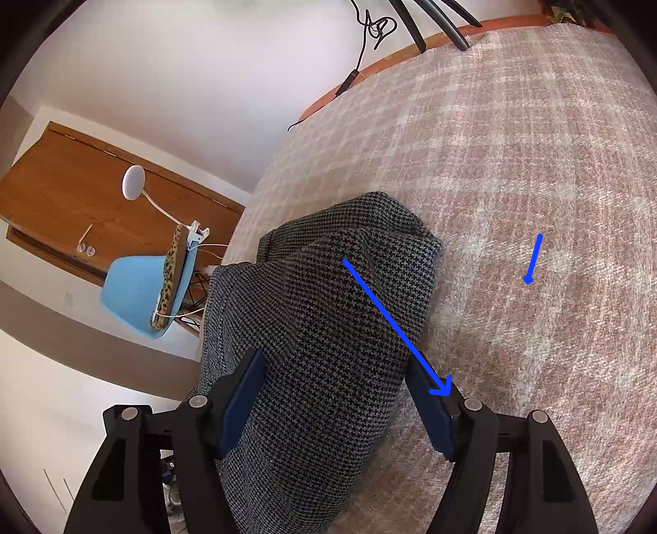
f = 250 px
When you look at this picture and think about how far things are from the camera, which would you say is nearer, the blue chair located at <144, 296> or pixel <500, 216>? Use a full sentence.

Between the blue chair located at <144, 296> and pixel <500, 216>, the lens is nearest to pixel <500, 216>.

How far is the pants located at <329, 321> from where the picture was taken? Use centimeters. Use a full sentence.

From where the picture was taken, the pants located at <329, 321> are about 11.0 cm away.

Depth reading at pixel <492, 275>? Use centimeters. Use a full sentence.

The photo places pixel <492, 275> at a depth of 10.3 cm.

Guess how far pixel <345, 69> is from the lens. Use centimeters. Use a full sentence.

Along the camera's viewing axis, pixel <345, 69> is 35.2 cm out.

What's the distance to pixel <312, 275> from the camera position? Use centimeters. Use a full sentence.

The distance from the camera to pixel <312, 275> is 12.2 cm.

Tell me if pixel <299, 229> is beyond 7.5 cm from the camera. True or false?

true

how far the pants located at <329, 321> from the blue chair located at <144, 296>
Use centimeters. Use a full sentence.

The pants located at <329, 321> and the blue chair located at <144, 296> sit about 112.9 cm from each other.

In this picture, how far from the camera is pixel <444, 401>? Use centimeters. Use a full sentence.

The distance from the camera to pixel <444, 401> is 7.2 cm.

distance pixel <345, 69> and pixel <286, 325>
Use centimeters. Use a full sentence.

The distance from pixel <345, 69> to pixel <286, 325> is 49.0 cm.

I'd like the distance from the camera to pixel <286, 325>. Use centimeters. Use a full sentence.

Seen from the camera, pixel <286, 325> lies at a depth of 11.9 cm.

